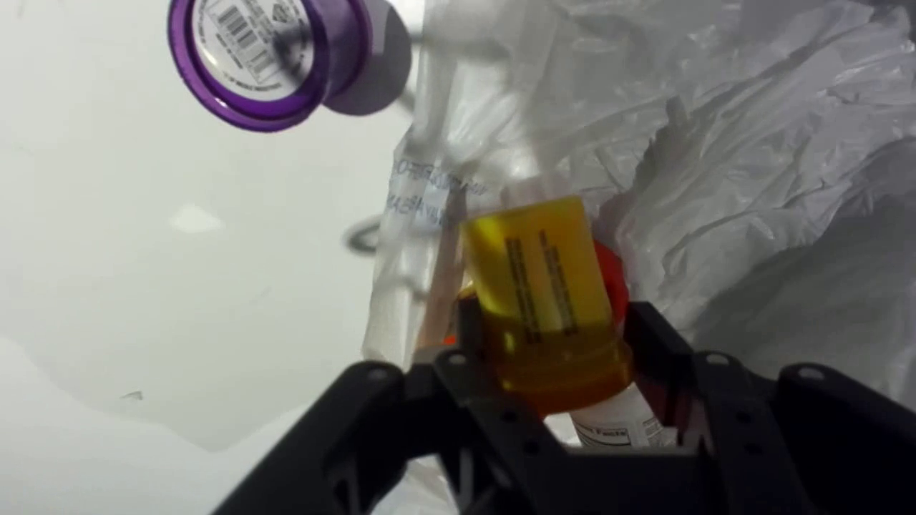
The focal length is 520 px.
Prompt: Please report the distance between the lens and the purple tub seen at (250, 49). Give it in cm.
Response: Close to 14.9 cm.

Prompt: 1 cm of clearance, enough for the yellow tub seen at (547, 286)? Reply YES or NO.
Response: NO

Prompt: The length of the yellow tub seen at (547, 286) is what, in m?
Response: Around 0.060 m long.

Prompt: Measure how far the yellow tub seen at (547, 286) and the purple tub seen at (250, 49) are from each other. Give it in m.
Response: Around 0.108 m.

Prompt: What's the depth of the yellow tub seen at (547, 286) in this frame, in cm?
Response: 15.0 cm from the camera.

